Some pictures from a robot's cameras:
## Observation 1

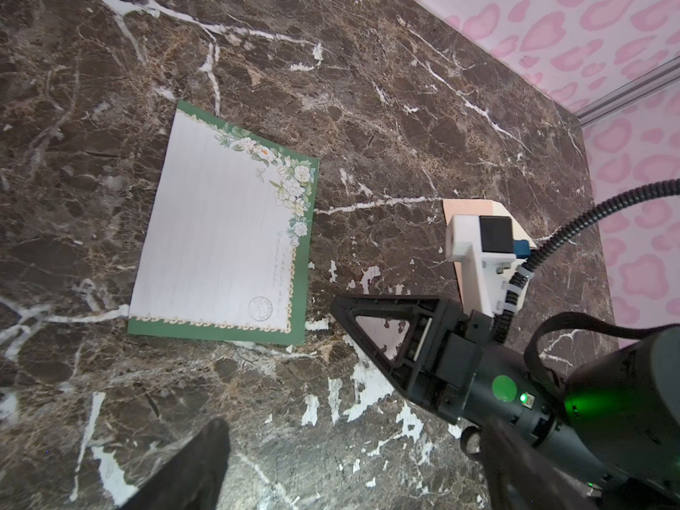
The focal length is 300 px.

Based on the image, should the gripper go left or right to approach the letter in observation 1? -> Left
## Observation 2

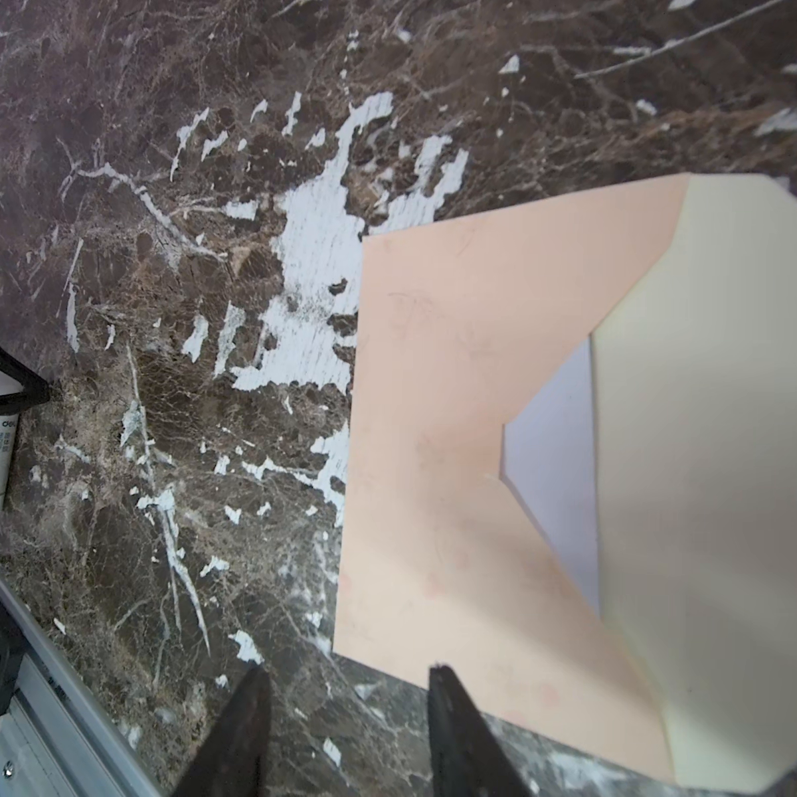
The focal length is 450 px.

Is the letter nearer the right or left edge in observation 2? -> Right
